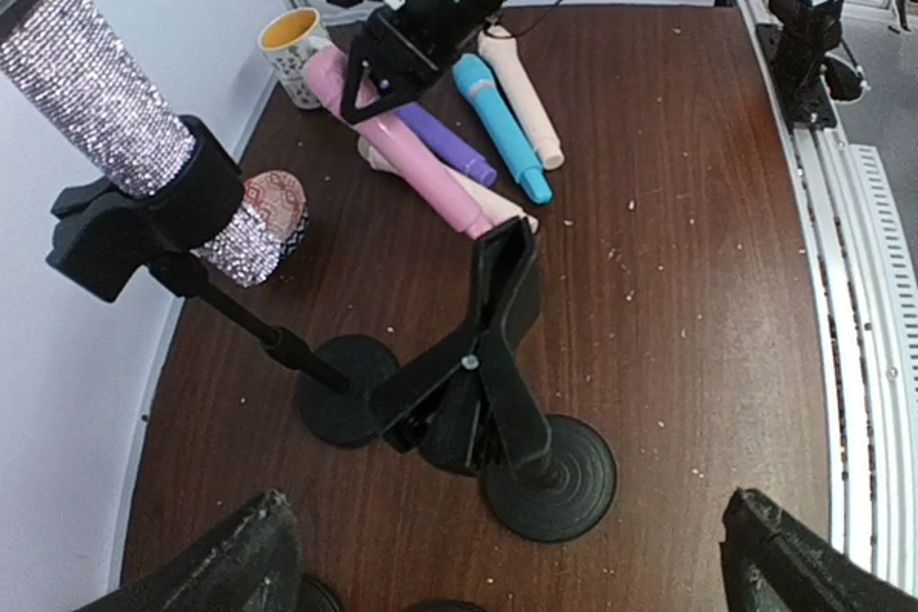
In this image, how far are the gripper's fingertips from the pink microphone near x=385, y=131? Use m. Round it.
I estimate 0.37 m.
